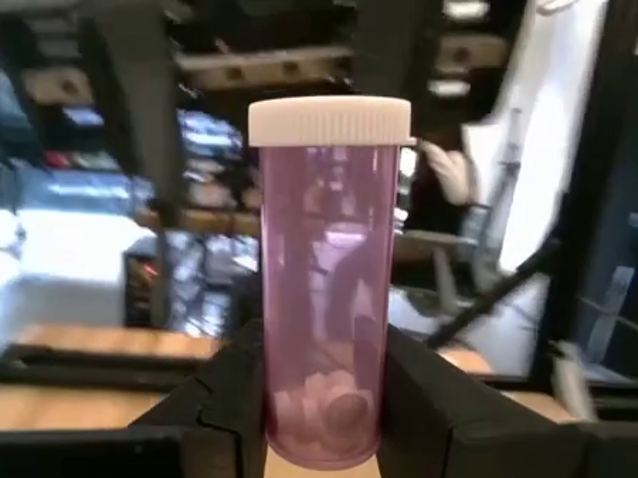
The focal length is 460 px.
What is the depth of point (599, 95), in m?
0.509
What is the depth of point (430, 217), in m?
2.325
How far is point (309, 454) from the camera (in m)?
0.085
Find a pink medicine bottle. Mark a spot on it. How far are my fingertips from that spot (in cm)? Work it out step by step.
Where the fingertips would meet: at (311, 340), depth ~ 11.0 cm
Pink medicine bottle: at (328, 270), depth ~ 7.7 cm
Ahead = object depth - fingertip depth = 7.7 - 11.0 = -3.3 cm
Right of the fingertips ~ 0.0 cm
Down from the fingertips ~ -1.7 cm
Straight-line distance = sqrt(ahead**2 + right**2 + down**2) = sqrt((-3.3)**2 + 0.0**2 + (-1.7)**2) = 3.7 cm
